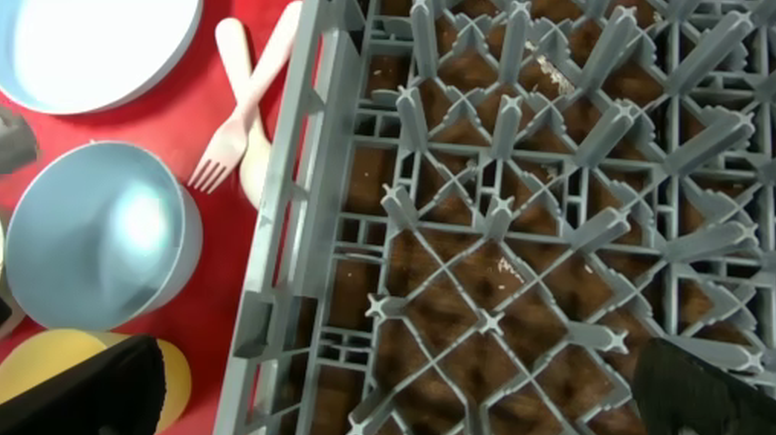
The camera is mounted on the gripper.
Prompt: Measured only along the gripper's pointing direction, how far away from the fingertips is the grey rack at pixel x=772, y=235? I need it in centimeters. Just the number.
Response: 17.0

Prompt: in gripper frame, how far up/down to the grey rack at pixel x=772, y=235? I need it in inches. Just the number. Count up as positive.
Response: -2.9

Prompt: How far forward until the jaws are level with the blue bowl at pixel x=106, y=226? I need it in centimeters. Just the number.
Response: 22.1

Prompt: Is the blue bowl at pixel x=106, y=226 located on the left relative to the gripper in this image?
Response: yep

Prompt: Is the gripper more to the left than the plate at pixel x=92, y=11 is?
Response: nope

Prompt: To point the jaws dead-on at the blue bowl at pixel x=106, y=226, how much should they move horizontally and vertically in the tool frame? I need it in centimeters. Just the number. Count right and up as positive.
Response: [-20.3, -9.9]

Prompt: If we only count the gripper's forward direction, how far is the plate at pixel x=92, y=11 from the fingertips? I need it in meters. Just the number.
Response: 0.347

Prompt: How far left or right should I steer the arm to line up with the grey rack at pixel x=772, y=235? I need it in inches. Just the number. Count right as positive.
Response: 8.3

